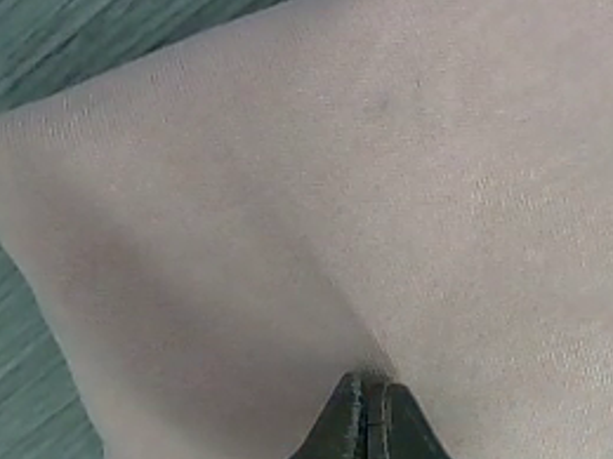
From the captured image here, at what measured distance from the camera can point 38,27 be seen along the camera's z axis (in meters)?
0.160

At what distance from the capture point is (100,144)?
0.469 feet

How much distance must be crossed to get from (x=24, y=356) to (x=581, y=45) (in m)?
0.113

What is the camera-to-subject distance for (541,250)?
146 millimetres

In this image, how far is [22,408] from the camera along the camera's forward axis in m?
0.178

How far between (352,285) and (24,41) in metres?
0.069

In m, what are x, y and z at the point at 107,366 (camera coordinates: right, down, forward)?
(-0.032, 0.022, 0.152)

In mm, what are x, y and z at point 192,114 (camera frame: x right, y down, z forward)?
(-17, -17, 142)

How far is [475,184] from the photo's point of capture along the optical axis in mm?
144

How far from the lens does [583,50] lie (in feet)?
0.462

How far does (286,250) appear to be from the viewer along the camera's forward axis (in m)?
0.146

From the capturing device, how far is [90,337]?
0.151 meters

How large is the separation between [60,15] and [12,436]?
0.079m

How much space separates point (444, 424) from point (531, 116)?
0.172ft

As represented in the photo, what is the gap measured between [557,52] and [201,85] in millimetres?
54

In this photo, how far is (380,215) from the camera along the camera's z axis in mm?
144

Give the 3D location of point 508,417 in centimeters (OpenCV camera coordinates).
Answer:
(3.4, 3.2, 15.2)

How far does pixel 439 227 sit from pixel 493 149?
0.015 metres
